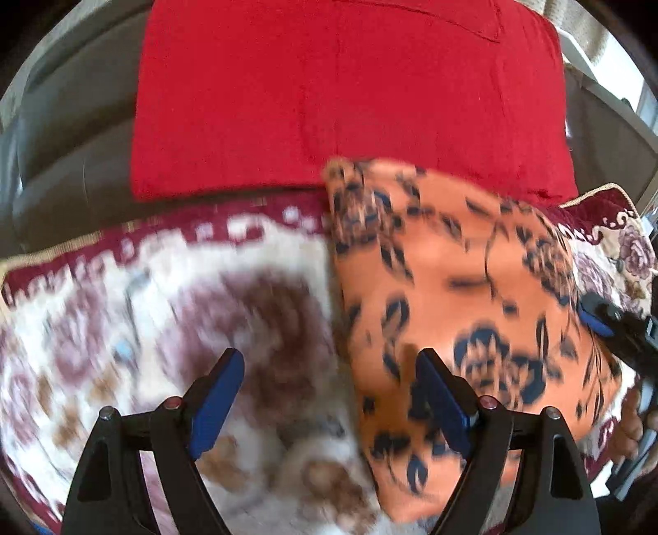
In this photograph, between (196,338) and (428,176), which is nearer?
(196,338)

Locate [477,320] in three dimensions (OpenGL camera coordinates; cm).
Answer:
(8.7, -2.2, -12.8)

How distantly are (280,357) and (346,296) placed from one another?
2.68 inches

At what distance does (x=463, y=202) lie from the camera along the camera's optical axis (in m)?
0.19

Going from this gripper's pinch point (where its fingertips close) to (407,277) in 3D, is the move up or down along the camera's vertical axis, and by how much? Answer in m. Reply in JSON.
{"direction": "up", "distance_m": 0.038}

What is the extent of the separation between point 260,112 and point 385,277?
264 mm

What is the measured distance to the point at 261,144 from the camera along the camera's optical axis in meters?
0.28

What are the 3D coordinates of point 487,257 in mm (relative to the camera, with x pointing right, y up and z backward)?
(111, 18, -149)

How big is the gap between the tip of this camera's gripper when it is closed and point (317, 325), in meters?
0.07

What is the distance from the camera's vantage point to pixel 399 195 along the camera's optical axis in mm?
192

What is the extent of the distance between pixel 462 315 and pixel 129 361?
9.65 inches

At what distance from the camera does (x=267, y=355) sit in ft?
0.59

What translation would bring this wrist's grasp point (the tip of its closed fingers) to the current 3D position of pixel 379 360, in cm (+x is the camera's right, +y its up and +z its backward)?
(2.9, -0.8, -0.3)

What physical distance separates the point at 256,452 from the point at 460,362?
0.468ft

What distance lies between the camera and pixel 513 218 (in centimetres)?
17.4

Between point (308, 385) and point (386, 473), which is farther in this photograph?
point (308, 385)

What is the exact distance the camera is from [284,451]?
14.3cm

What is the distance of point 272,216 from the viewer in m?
0.26

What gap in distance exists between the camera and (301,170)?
303 mm

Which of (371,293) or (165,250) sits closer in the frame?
(371,293)

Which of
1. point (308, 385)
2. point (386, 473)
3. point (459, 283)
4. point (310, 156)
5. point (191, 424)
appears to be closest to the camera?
point (191, 424)

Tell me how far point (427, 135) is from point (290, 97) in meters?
0.20

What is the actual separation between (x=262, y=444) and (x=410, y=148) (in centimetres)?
37.4

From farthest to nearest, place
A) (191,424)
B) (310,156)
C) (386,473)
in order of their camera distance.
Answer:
(310,156) → (386,473) → (191,424)

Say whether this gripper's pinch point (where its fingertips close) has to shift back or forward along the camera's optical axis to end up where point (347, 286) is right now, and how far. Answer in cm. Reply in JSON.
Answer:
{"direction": "forward", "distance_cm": 3.5}

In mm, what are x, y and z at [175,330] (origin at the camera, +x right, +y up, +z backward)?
(-122, -38, -173)

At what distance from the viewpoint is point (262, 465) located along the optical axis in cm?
13.5
